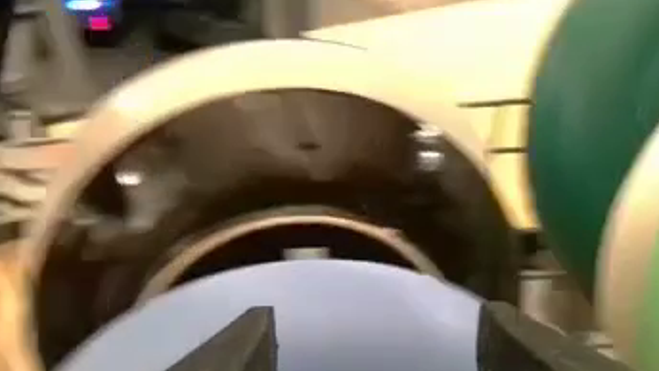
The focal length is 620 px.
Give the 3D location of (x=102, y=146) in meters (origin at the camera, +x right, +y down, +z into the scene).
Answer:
(-0.083, -0.014, 0.227)

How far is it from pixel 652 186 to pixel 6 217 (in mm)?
481

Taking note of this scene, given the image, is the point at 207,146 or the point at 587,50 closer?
the point at 207,146

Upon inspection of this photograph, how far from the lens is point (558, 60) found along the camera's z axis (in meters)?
0.338

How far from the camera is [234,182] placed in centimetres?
23.2

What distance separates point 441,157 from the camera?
0.819 ft

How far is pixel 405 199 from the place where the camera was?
247mm

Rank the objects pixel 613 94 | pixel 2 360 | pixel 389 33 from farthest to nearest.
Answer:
pixel 389 33
pixel 2 360
pixel 613 94

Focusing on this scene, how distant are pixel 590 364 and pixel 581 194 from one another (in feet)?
0.841

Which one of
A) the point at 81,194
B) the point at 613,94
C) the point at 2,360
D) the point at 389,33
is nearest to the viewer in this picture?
the point at 81,194

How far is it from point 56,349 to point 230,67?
127 millimetres

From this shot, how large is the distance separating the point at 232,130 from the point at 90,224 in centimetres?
6.3

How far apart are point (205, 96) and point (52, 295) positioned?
0.311 ft

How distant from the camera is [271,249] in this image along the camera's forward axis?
0.230 meters

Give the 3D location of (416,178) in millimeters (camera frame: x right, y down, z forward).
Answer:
(34, -2, 248)

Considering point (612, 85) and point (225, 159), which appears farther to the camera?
point (612, 85)

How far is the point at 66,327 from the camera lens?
0.761ft

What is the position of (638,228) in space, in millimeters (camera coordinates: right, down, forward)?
(127, 18, 257)

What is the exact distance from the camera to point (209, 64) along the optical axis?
0.240 m

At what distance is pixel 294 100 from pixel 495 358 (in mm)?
156

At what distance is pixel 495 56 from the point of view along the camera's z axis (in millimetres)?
808

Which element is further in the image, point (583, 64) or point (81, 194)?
point (583, 64)

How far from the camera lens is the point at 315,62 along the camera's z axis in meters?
0.244
